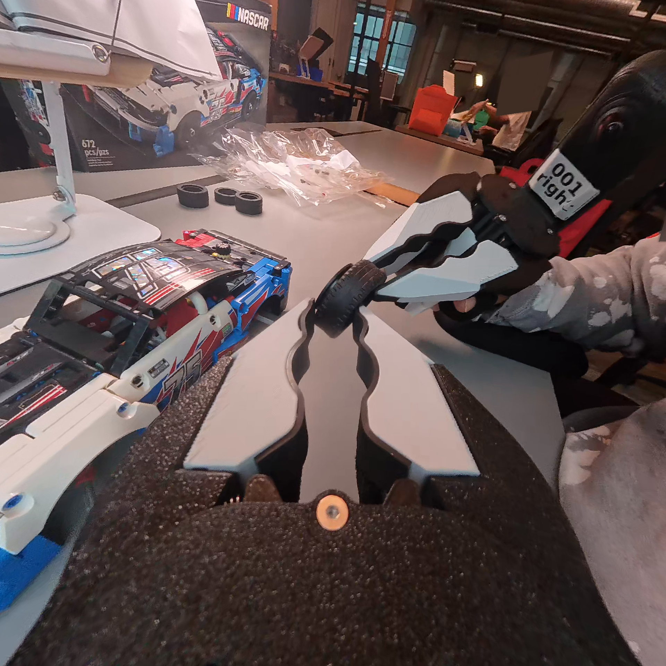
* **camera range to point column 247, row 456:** 6.5 centimetres.
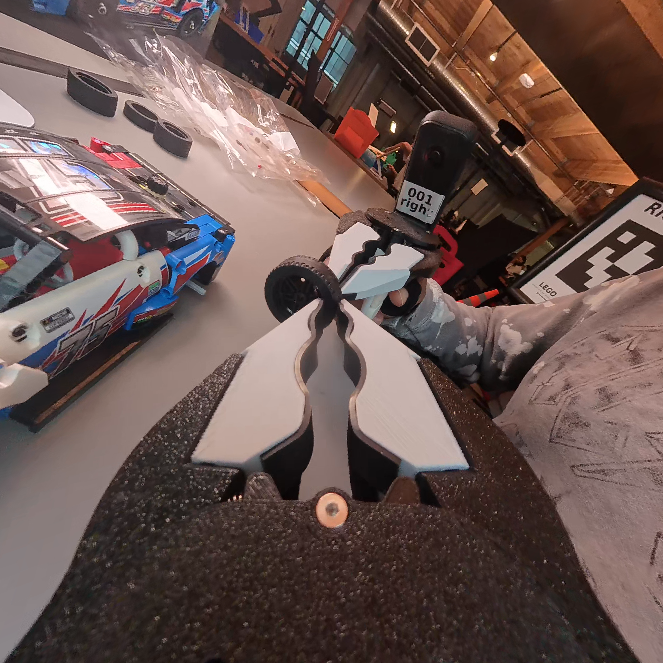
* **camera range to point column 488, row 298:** 242.5 centimetres.
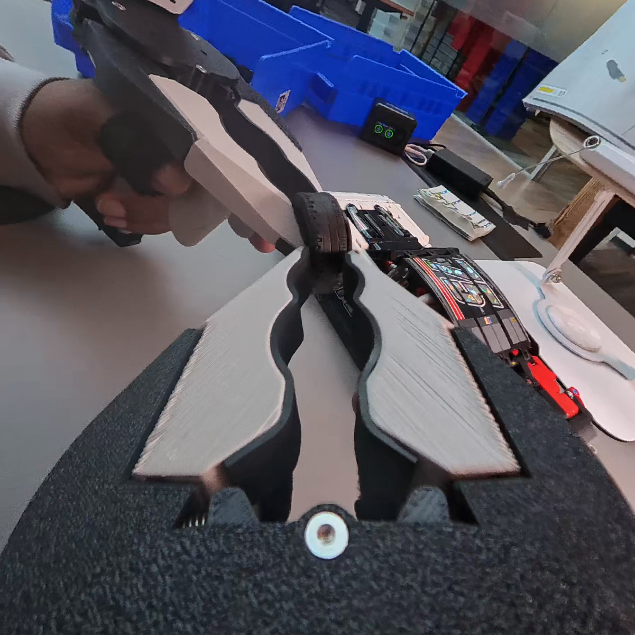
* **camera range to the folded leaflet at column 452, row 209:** 49.3 centimetres.
